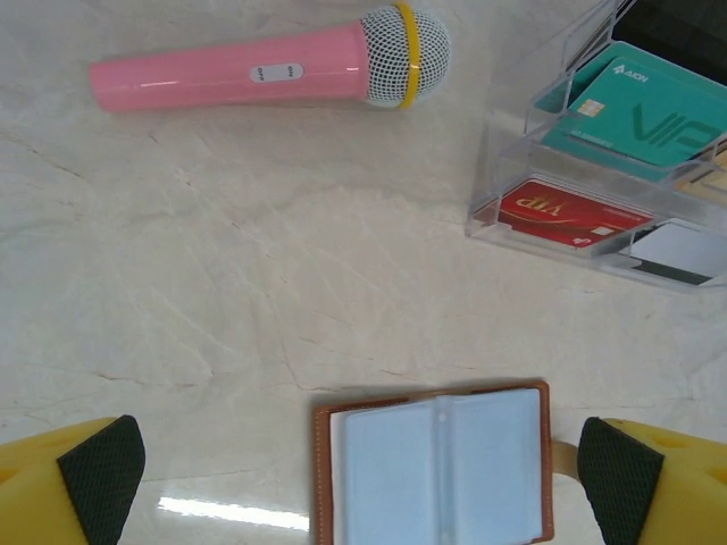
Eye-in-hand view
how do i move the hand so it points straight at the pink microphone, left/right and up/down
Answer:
4.2 centimetres left, 6.5 centimetres up
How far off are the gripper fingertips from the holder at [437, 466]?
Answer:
about 19.2 centimetres
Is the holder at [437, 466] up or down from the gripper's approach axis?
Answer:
down
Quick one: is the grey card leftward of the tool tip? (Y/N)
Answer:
N
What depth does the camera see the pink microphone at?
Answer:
about 21.7 centimetres
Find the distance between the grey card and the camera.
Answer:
about 27.9 centimetres
